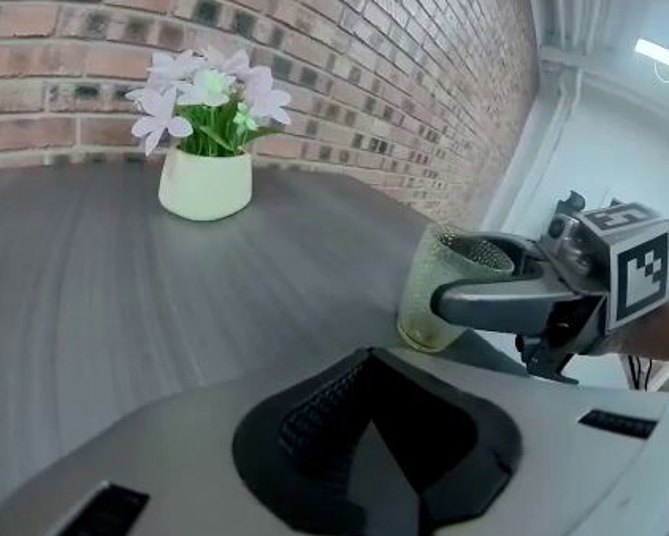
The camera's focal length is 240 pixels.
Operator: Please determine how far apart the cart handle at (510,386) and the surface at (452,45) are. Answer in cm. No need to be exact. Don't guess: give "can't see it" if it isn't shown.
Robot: can't see it
Operator: Point to any cup, then give the depth in cm. Don't guess: give "can't see it" if it isn't shown.
Robot: (422,287), 17 cm
